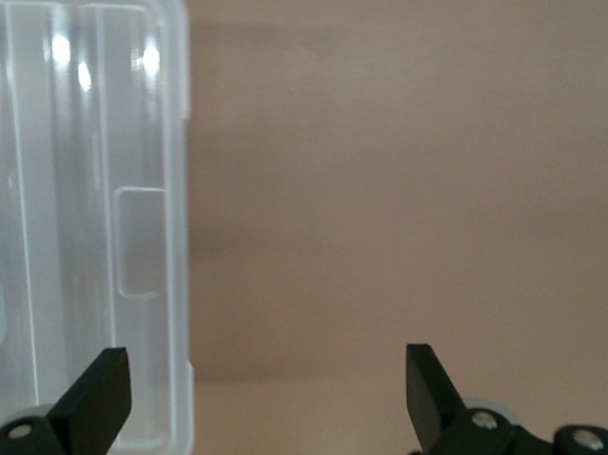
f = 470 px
left or right the lid at (50, 81) = Left
the lid at (50, 81) above/below tool axis (wrist cam) = Up by 12 centimeters
axial distance tip to the lid at (50, 81) = 23 centimeters
